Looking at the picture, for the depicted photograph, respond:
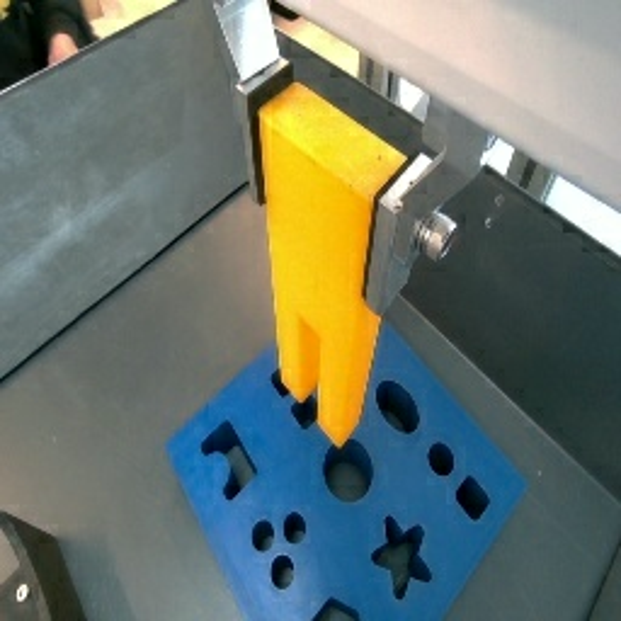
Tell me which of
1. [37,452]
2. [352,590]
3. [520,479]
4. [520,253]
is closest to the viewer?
[352,590]

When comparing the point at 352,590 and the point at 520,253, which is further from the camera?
the point at 520,253

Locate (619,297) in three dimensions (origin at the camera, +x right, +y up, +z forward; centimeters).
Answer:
(25.4, 0.8, 30.2)

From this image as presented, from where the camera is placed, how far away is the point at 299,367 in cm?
20.7

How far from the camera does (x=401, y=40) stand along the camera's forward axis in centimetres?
7.8

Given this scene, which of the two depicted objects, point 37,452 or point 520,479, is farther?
point 37,452

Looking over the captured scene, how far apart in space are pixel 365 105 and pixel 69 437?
1.451ft

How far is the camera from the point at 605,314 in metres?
0.312

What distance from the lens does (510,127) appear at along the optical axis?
0.069 metres

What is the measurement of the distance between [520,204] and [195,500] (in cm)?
34.7

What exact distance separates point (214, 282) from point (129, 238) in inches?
4.86

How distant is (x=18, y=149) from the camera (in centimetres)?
45.1

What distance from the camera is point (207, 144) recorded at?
1.809ft

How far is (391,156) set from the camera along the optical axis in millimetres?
115

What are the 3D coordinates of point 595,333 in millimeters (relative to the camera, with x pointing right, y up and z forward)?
(252, -15, 323)

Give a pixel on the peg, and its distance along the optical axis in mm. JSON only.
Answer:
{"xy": [323, 292], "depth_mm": 150}

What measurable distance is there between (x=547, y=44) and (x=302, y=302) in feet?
0.386

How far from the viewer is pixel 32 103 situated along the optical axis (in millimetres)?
458
